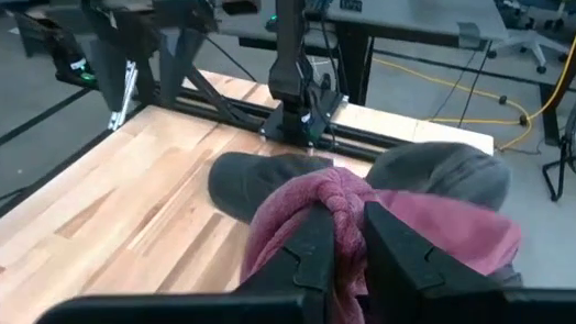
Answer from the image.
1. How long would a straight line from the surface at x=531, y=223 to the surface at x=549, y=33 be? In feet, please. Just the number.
6.7
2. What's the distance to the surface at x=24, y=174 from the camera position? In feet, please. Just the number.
6.5
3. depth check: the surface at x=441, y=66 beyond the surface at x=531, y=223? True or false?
true
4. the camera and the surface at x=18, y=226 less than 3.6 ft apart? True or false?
true
